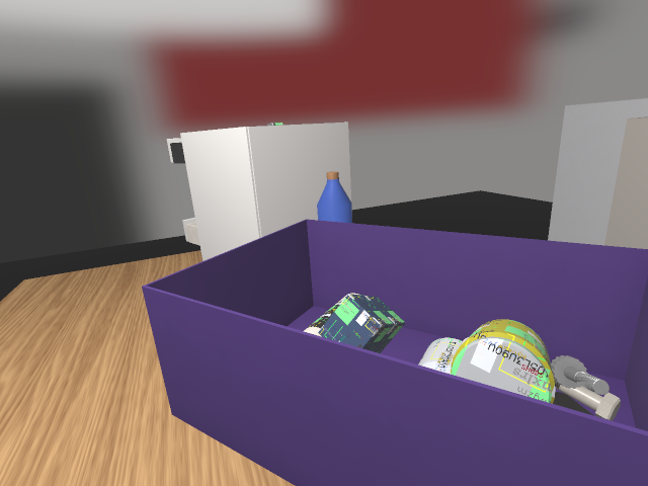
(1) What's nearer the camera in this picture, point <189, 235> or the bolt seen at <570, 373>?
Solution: The bolt seen at <570, 373>
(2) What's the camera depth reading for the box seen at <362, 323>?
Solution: About 47.5cm
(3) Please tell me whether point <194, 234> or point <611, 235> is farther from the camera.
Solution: Point <611, 235>
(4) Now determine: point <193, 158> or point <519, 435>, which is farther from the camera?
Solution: Point <193, 158>
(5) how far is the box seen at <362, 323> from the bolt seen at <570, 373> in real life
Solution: About 25.5cm
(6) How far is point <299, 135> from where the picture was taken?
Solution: About 88.7cm
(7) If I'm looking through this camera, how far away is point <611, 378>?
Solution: About 57.0cm
